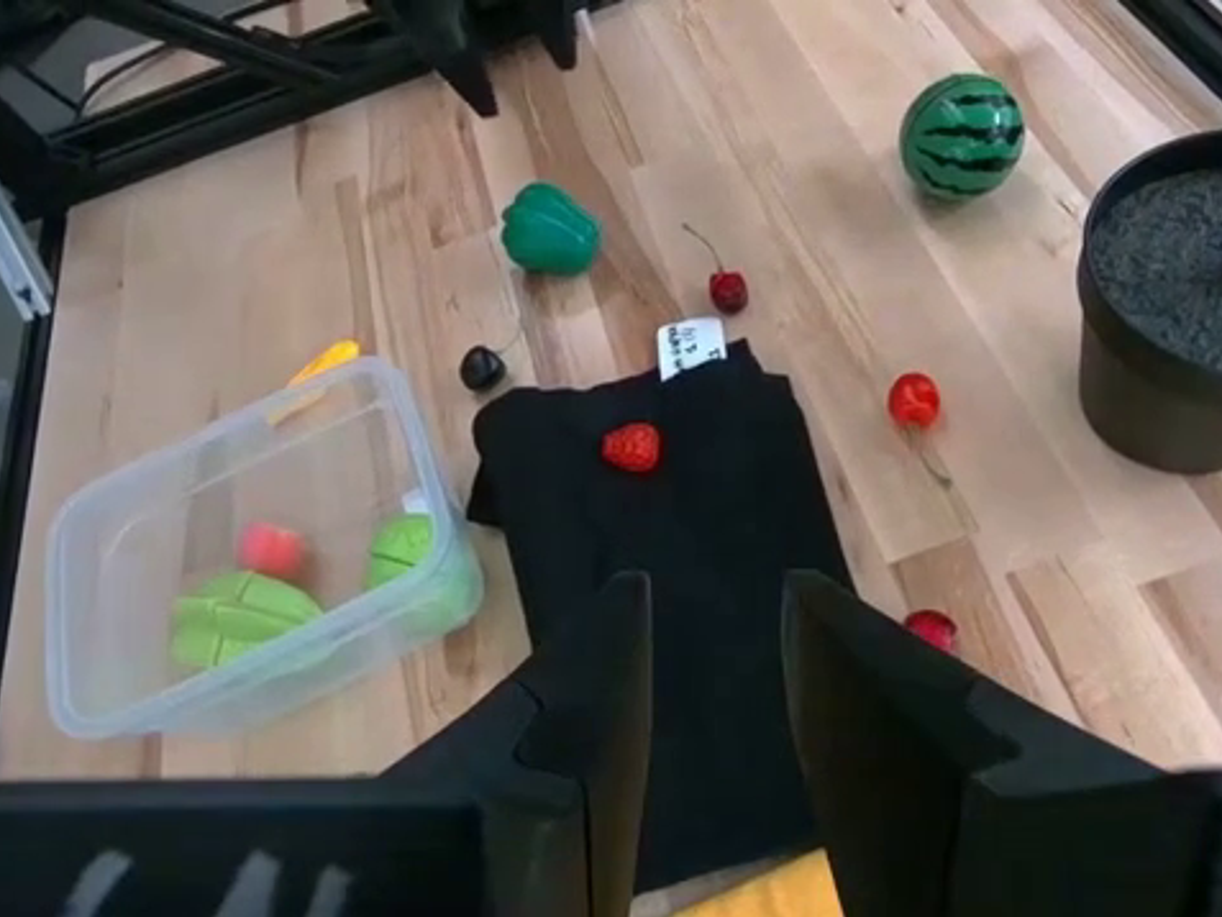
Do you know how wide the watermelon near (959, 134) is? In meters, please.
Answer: Probably around 0.060m.
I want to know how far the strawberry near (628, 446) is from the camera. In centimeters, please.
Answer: Somewhere near 39.9cm.
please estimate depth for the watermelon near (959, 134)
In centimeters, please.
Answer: Roughly 41.4cm from the viewpoint.
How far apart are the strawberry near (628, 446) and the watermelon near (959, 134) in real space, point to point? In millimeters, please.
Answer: Looks like 228mm.
